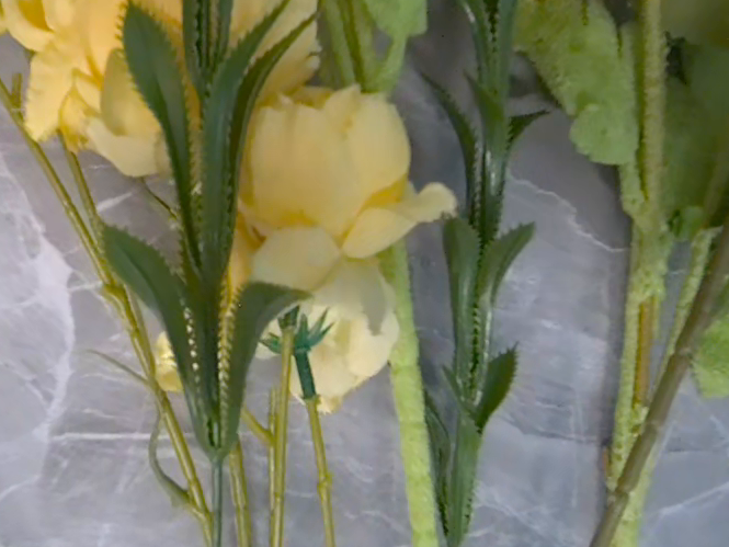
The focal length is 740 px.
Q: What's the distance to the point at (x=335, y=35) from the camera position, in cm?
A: About 17.9 centimetres from the camera.
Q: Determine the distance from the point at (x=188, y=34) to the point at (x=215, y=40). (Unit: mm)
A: About 5 millimetres.
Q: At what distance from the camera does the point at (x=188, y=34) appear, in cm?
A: Around 13.7 centimetres.
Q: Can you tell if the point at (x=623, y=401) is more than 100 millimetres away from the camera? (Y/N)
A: Y
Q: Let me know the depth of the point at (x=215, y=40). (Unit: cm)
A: Roughly 13.8 centimetres.
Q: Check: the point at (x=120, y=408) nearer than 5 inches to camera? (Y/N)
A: N
